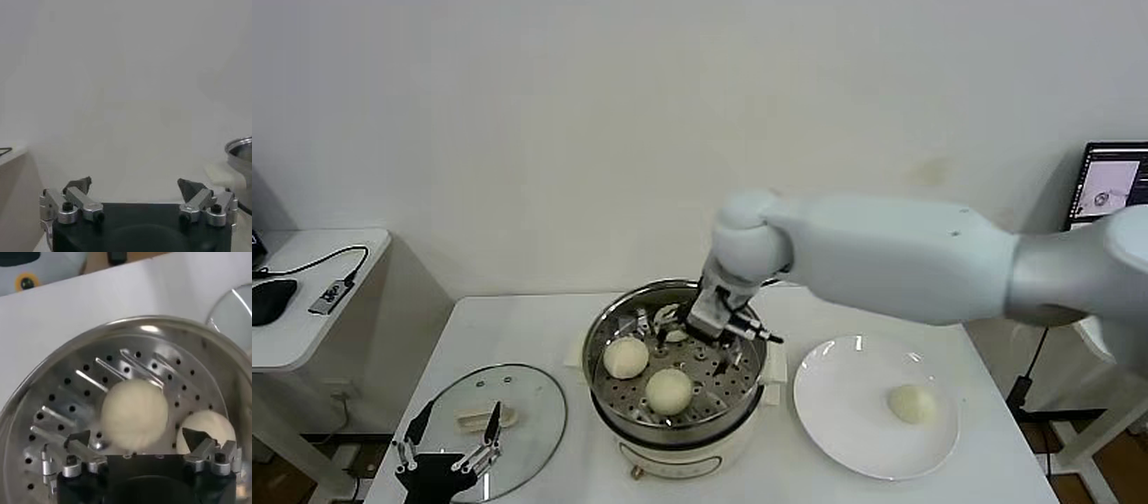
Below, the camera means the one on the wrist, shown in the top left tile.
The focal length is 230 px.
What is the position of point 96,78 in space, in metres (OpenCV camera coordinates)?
(-0.086, -0.138, 0.658)

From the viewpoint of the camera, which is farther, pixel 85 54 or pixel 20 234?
pixel 20 234

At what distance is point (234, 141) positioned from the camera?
0.407m

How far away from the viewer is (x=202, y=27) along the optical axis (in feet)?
2.058

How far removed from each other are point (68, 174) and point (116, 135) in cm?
19.7

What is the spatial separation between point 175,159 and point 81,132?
297 millimetres

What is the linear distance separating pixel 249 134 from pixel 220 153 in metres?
0.100

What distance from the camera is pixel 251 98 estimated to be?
64.7 cm

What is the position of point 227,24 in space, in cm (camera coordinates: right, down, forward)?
(28.4, -28.3, 62.3)

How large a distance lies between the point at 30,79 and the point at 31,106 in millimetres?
81

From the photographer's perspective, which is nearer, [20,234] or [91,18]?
[91,18]

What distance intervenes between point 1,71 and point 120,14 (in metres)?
0.386

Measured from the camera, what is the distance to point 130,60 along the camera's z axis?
0.647 meters

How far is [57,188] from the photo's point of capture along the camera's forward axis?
0.709 meters

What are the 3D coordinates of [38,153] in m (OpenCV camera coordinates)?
(-0.269, 0.083, 0.695)

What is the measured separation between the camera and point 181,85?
0.651 m

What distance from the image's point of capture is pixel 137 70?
2.132 ft

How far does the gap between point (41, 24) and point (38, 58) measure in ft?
0.309

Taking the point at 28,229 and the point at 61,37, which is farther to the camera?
the point at 28,229

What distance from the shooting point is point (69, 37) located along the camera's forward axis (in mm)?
645

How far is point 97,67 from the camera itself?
0.653 metres
